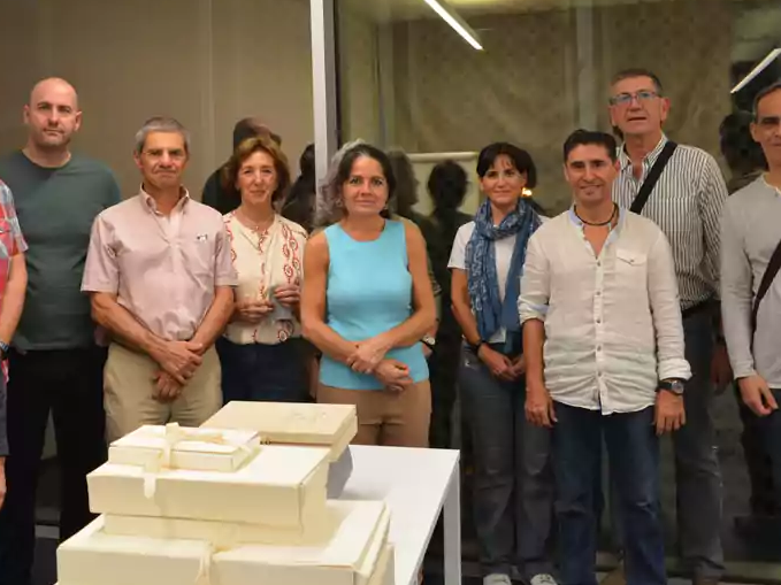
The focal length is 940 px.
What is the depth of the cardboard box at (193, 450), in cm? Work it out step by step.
Endpoints: (110, 445), (258, 450)
Physical size ≈ 21.5 cm
Size in pixels = sqrt((258 - 110)^2 + (450 - 445)^2) = 148 px
Distance from the camera = focal length * physical size / size in pixels = 940 * 21.5 / 148 = 136.6 cm
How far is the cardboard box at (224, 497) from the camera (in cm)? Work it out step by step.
Endpoints: (88, 479), (325, 488)
Physical size ≈ 32.3 cm
Size in pixels = sqrt((325 - 88)^2 + (488 - 479)^2) = 237 px
Distance from the camera = focal length * physical size / size in pixels = 940 * 32.3 / 237 = 128.1 cm
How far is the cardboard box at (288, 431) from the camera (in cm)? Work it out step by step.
Endpoints: (202, 425), (355, 433)
Physical size ≈ 29.4 cm
Size in pixels = sqrt((355 - 202)^2 + (433 - 425)^2) = 153 px
Distance from the camera = focal length * physical size / size in pixels = 940 * 29.4 / 153 = 180.6 cm
